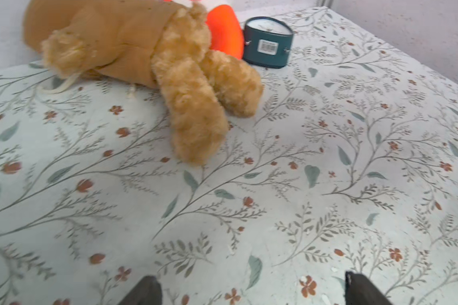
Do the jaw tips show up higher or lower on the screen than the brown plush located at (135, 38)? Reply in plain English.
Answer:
The jaw tips are lower in the photo.
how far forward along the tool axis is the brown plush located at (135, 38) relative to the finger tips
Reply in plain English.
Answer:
Only counting the approach direction, the brown plush located at (135, 38) is forward of the fingertip plane by 22.8 centimeters.
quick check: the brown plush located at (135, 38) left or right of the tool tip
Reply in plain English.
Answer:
For alignment with the brown plush located at (135, 38), the direction of travel is left.
